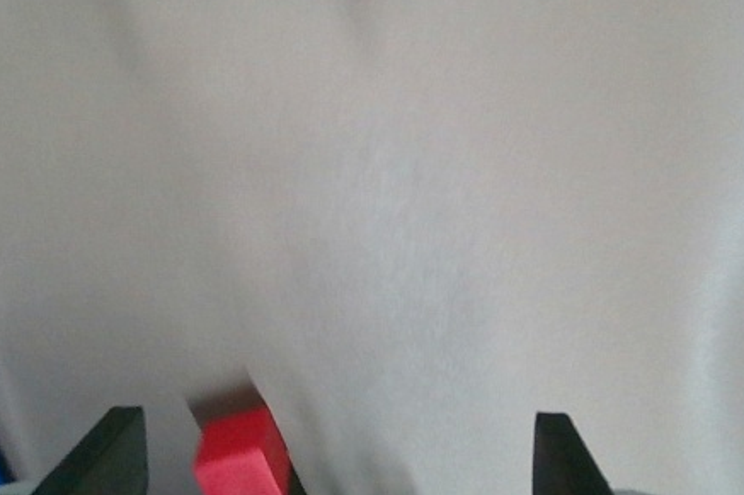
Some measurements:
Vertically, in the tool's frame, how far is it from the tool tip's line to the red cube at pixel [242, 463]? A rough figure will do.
Down: 7 cm
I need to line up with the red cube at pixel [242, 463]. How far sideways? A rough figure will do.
Left: 5 cm
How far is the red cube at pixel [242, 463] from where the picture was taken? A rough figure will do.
31 cm
